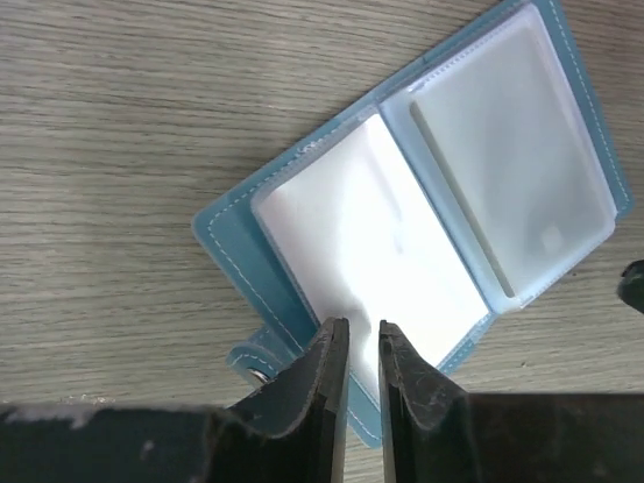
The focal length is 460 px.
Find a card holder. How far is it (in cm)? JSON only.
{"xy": [426, 213], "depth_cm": 16.4}
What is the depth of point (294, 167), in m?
0.15
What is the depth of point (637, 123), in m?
0.20
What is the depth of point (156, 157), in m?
0.14
